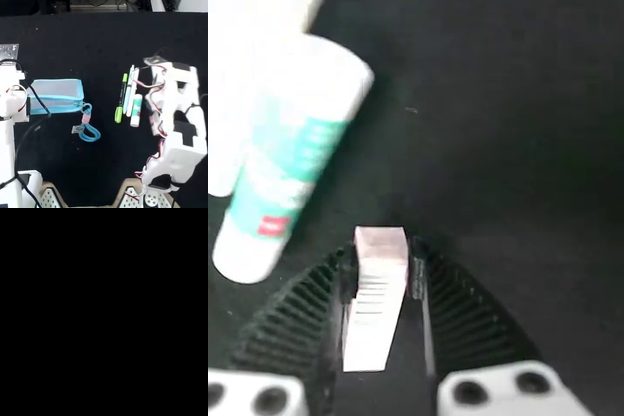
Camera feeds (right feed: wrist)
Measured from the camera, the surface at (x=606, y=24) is 0.098 meters away.
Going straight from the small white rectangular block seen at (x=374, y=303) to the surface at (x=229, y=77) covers 0.081 meters.
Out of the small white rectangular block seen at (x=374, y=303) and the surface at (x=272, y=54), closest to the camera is the surface at (x=272, y=54).
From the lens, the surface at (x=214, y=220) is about 0.145 meters away.
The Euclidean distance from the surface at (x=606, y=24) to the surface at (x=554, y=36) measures 0.012 meters.
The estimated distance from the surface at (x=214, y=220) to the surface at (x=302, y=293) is 0.063 meters.
